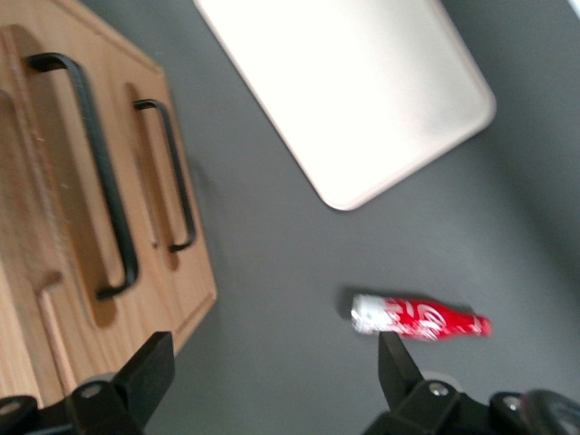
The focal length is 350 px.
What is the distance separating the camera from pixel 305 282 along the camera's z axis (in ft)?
1.700

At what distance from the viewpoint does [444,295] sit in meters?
0.511

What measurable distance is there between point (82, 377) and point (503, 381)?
56.4cm

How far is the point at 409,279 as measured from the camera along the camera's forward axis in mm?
511

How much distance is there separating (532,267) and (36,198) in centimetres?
58.6

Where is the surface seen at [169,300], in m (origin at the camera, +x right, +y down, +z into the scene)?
(-0.129, 0.086, 0.362)

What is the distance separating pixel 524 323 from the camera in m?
0.512

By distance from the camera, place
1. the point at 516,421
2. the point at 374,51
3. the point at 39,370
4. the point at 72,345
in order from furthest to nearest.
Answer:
1. the point at 374,51
2. the point at 72,345
3. the point at 39,370
4. the point at 516,421

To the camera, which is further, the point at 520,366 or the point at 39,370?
the point at 520,366

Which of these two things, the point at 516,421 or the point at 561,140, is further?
the point at 561,140

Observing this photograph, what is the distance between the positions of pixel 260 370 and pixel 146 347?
45.5 centimetres

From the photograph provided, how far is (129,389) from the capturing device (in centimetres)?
10.6

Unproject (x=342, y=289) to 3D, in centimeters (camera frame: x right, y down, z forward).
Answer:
(7.1, 10.6, 51.7)

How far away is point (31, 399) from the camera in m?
0.094

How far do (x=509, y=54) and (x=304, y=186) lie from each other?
1.089 feet

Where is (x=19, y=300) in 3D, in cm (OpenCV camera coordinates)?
(-14.9, 4.5, 18.7)

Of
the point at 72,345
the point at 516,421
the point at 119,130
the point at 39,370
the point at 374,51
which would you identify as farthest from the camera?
the point at 374,51

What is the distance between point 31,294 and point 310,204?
0.360 metres

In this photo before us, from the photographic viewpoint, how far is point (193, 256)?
45.6 centimetres

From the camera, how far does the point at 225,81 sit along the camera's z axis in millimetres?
488

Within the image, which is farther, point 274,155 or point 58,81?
point 274,155

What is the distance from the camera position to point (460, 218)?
49.8 cm

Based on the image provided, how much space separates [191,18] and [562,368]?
28.99 inches
